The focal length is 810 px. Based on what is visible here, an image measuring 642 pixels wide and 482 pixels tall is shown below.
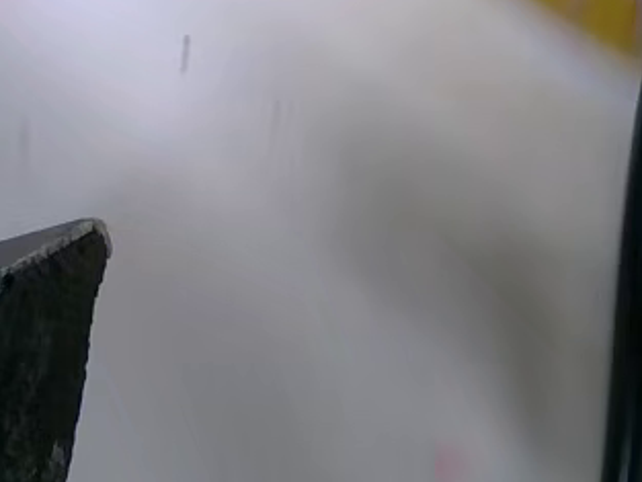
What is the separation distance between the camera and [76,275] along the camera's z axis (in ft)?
0.297

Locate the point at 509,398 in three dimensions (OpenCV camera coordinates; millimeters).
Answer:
(33, 27, 144)

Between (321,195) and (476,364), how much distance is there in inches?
1.77

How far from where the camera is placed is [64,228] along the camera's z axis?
0.095 metres

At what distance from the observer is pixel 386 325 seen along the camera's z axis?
15.2cm

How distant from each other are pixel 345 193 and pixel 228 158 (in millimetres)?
26

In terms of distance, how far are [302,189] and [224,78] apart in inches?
1.27

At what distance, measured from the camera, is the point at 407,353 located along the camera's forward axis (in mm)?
150

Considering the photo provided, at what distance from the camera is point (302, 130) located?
0.553 ft

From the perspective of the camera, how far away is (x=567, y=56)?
0.164m

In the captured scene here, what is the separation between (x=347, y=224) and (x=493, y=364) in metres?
0.038

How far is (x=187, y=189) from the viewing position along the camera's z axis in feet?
0.548

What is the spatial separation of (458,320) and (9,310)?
9.5 centimetres

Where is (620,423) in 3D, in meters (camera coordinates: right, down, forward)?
(0.037, 0.022, 0.102)

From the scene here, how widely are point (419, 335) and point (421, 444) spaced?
0.019 metres

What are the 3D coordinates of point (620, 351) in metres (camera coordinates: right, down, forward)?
(0.037, 0.013, 0.101)

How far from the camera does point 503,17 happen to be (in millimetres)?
170

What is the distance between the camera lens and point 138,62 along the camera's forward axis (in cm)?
17.9

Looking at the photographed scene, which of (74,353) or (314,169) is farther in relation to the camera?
(314,169)
